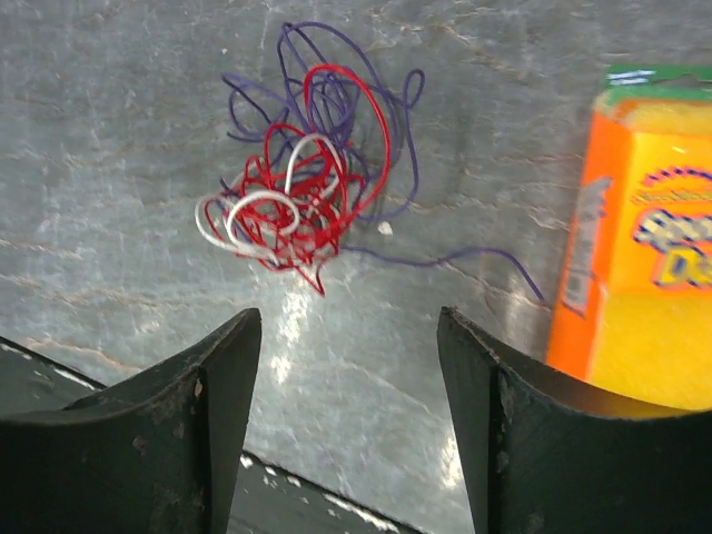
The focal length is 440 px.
the spot at pixel (201, 51) behind the spot at pixel (112, 397) (depth) (m) = 0.167
3D dist the spot at pixel (112, 397) to the spot at pixel (562, 92) (m) = 0.216
point-to-point distance the spot at pixel (164, 296)–the spot at pixel (146, 258) (m) = 0.026
measured depth of the spot at pixel (164, 296) (m) = 0.262
the spot at pixel (30, 37) distance to camera (m) = 0.273
